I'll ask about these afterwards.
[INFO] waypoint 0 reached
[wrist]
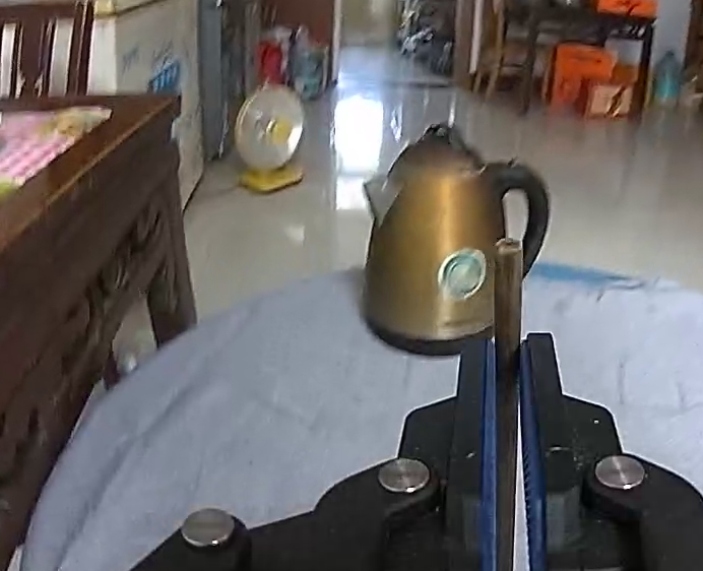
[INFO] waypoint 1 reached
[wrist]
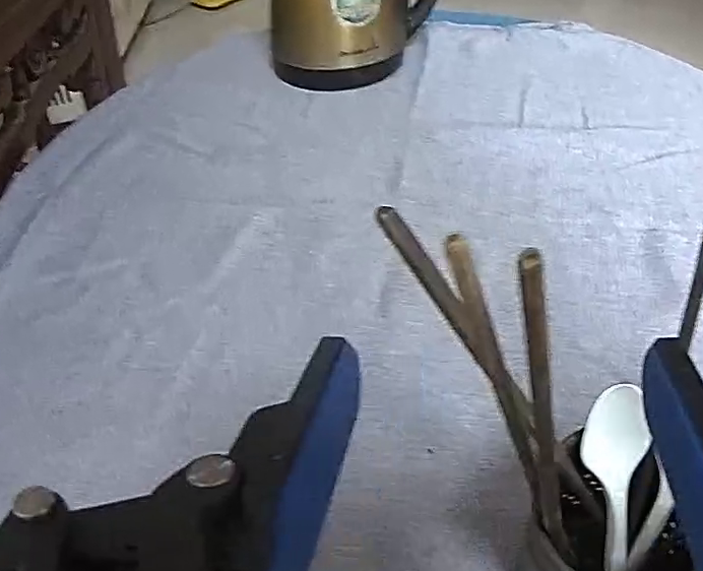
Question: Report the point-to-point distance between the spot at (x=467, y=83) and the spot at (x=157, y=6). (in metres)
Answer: approximately 2.34m

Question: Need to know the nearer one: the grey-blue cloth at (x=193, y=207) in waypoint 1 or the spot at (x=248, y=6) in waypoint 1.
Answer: the grey-blue cloth at (x=193, y=207) in waypoint 1

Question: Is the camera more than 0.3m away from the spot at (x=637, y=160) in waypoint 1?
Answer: yes

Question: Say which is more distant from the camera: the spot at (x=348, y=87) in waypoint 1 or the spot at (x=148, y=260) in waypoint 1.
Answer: the spot at (x=348, y=87) in waypoint 1

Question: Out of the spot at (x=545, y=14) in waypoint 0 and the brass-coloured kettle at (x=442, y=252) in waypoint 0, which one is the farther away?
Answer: the spot at (x=545, y=14) in waypoint 0

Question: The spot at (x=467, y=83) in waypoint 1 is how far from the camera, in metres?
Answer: approximately 0.63m

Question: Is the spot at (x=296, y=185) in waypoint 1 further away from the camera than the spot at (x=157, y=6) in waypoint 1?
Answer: no

